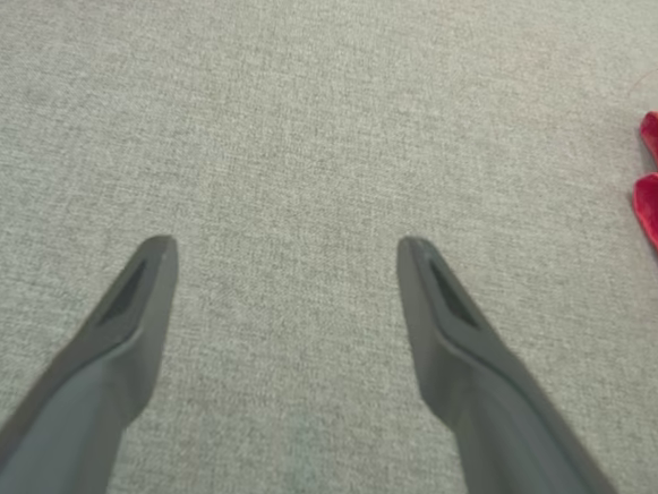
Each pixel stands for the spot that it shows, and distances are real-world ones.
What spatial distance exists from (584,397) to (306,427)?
8.4 centimetres

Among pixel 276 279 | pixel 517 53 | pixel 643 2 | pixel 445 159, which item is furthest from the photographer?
pixel 643 2

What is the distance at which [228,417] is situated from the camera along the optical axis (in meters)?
0.139

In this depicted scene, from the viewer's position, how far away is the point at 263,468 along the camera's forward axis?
136 mm

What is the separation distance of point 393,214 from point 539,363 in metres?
0.062

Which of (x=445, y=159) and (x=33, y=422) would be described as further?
(x=445, y=159)

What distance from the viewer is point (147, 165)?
17.0 cm

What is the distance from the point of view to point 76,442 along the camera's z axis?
6.5 centimetres

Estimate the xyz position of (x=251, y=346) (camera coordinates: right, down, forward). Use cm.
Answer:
(-2.1, 2.7, 14.9)

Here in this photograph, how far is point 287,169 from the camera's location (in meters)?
0.184

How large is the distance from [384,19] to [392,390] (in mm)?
178

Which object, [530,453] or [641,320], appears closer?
[530,453]

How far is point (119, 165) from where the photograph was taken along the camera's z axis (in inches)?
6.56

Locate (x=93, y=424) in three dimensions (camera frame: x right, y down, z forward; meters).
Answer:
(-0.030, 0.023, 0.069)

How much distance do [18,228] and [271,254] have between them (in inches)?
2.85

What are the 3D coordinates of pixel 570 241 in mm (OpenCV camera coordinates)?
(83, -2, 201)

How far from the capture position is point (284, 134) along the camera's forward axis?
193 mm

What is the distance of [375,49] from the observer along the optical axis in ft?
0.786

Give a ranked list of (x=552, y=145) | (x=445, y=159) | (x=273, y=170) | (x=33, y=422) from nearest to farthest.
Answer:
1. (x=33, y=422)
2. (x=273, y=170)
3. (x=445, y=159)
4. (x=552, y=145)

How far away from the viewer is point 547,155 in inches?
8.87

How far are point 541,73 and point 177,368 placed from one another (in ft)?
0.706

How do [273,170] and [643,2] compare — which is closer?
[273,170]

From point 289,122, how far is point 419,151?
4.9 cm
